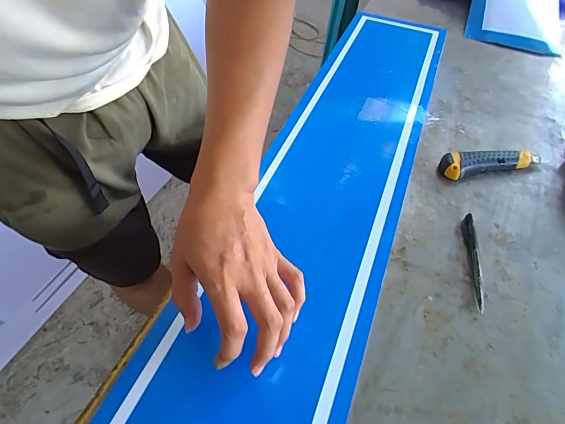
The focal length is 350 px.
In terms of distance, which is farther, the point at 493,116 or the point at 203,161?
the point at 493,116

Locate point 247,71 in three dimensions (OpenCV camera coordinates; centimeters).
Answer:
(-3.0, -12.6, 32.1)

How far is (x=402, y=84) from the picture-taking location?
0.613 m

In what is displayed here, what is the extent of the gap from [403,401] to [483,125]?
1.478ft

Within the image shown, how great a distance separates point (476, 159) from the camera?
47.6 centimetres

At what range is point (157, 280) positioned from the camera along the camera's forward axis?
29.70 inches

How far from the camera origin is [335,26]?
1435 mm

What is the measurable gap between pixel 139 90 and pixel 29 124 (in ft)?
0.452

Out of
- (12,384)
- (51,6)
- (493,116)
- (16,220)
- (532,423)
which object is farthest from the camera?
(12,384)

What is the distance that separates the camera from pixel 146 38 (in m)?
0.486

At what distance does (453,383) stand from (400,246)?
0.501 ft

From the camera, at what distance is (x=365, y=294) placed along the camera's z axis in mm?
371

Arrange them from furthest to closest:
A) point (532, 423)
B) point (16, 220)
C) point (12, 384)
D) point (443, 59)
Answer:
point (12, 384), point (443, 59), point (16, 220), point (532, 423)

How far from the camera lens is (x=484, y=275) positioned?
1.263 ft

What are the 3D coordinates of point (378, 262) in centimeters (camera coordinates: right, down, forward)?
(11.1, 5.8, 39.5)

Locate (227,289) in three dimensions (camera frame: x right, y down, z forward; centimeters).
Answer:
(-4.3, 6.3, 29.2)

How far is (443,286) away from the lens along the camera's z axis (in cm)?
37.9

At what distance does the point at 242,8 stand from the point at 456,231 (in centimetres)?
34.1

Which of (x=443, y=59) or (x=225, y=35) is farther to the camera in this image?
(x=443, y=59)

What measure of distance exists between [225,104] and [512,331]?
1.201 feet

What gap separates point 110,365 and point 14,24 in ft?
3.414

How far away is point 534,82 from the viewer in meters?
0.652

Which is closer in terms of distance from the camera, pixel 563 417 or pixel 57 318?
pixel 563 417
